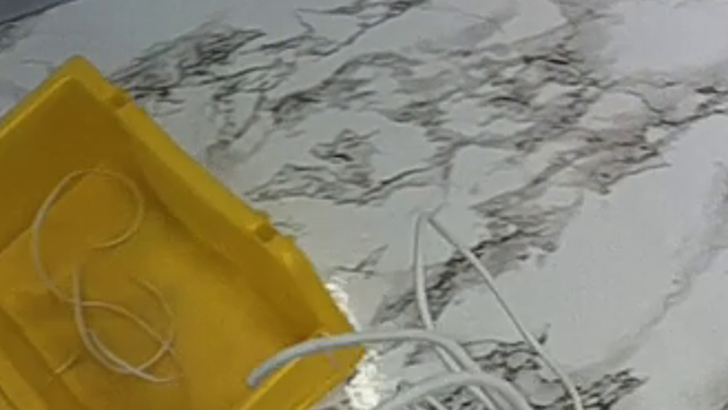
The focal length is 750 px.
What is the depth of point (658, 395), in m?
0.310
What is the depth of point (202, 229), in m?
0.339
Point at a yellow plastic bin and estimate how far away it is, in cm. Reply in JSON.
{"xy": [244, 293], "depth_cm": 35.1}
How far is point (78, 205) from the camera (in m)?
0.378
